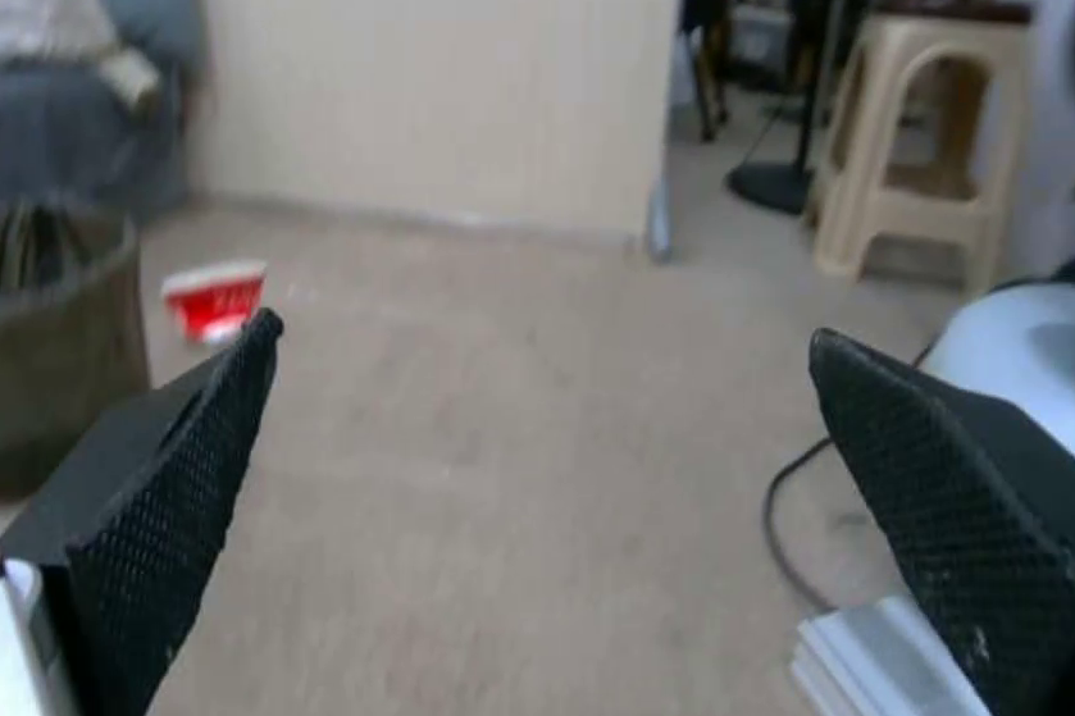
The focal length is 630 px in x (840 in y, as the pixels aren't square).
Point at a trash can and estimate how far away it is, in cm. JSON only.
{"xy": [4, 347], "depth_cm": 51.8}
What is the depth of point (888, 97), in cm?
131.8
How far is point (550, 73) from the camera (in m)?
1.466
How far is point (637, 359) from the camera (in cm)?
108.8
